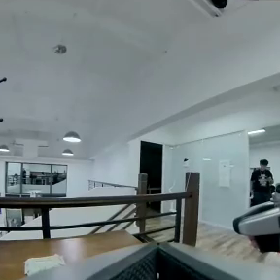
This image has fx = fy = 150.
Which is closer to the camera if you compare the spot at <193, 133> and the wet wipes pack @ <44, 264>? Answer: wet wipes pack @ <44, 264>
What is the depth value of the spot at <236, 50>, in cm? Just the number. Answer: 149.9
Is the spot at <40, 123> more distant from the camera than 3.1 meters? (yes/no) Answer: Yes
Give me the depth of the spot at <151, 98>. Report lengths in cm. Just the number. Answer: 295.3
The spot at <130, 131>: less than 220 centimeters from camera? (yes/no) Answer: No
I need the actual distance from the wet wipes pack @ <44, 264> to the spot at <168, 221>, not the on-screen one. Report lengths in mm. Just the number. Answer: 3895
